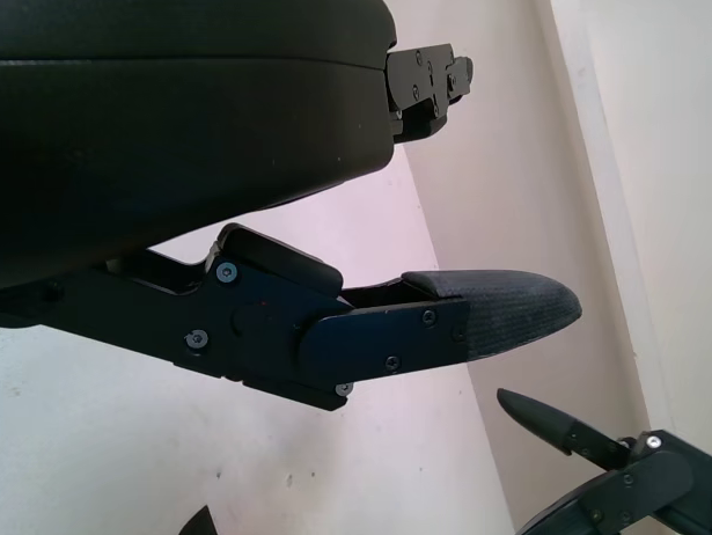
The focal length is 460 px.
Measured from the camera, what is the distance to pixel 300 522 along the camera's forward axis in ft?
0.782

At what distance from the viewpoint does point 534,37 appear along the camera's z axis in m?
0.386

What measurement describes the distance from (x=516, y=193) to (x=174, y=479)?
0.379 meters

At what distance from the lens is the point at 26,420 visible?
139 mm

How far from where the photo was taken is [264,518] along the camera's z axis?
21.6 cm

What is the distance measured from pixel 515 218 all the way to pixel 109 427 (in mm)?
391

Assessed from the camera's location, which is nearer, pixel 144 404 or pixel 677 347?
pixel 144 404

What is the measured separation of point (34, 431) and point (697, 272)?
0.569 meters

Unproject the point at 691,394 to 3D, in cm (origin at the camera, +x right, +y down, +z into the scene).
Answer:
(37.9, 14.3, 51.0)

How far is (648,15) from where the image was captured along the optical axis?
434 millimetres

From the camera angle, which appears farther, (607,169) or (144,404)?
(607,169)

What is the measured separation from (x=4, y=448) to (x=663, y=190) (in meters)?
0.556

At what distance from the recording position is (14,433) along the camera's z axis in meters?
0.136

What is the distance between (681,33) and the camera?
0.428m

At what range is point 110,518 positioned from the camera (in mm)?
154

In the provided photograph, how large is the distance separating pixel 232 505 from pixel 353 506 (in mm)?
110

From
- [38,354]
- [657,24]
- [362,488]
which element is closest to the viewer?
[38,354]

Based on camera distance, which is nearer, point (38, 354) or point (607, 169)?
point (38, 354)

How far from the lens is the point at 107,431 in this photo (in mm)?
160

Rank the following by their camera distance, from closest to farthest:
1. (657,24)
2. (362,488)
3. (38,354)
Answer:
(38,354)
(362,488)
(657,24)

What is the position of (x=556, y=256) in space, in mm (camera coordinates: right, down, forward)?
(193, -11, 437)

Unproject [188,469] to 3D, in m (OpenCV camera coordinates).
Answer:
(-0.069, 0.083, 0.185)

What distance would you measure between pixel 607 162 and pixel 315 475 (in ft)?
1.104
